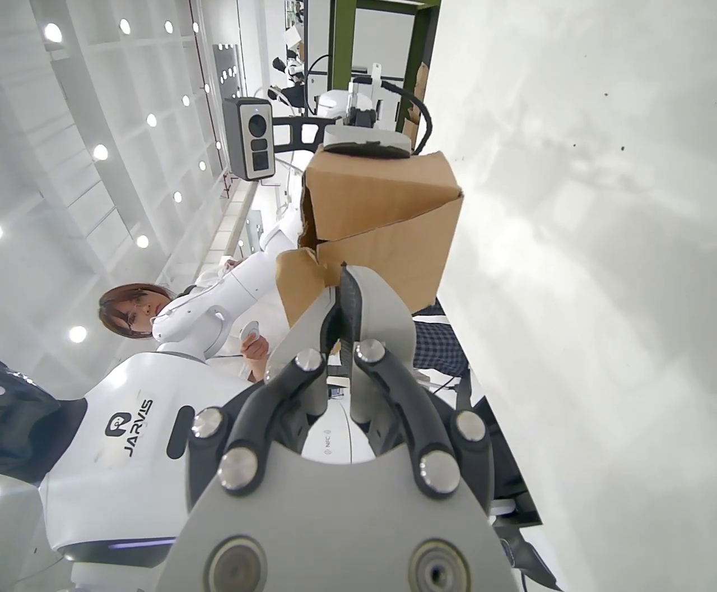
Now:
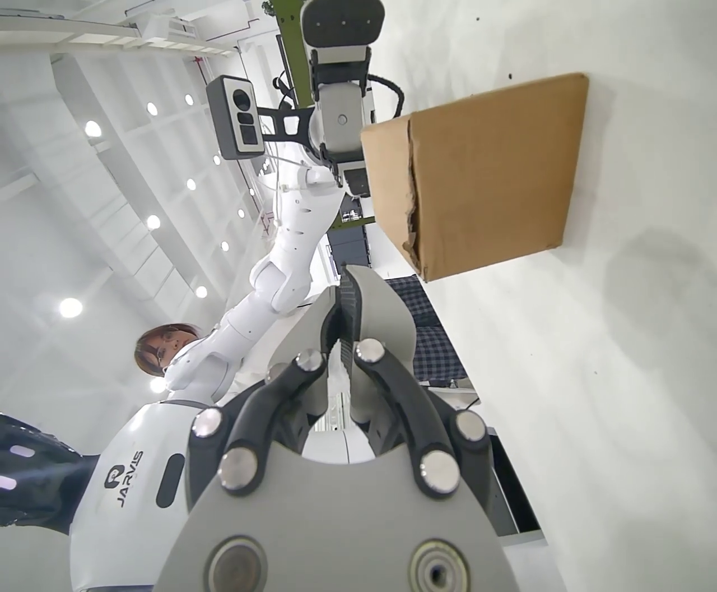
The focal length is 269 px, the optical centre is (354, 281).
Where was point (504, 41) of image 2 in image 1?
[624, 123]
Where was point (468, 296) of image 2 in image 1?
[500, 294]
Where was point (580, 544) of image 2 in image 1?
[577, 481]
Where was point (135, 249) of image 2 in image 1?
[73, 178]
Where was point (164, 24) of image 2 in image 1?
out of view
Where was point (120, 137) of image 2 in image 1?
[82, 49]
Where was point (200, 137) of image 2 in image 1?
[171, 70]
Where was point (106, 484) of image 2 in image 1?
[108, 432]
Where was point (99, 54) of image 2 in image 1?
out of view
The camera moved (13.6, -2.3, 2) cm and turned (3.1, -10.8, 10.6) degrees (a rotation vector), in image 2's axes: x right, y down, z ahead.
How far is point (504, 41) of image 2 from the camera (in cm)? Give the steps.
Same point in image 1: (624, 123)
Lens distortion: too large to triangulate
Estimated depth: about 13.6 cm
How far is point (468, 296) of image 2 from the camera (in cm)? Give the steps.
Same point in image 1: (500, 294)
Lens distortion: small
Corrected for the turn = (500, 294) rotated by (-3.1, 10.8, -10.6) degrees = (575, 275)
Shift in x = 575 - 468 = 107 px
Pixels from centre = 575 - 354 = 221 px
Depth = (focal length * move right - pixels from centre * move ahead) / shift = (269 * 13.6 - 221 * 2) / 107 = (3658.4 - 442) / 107 = 3216.4 / 107 = 30.1 cm
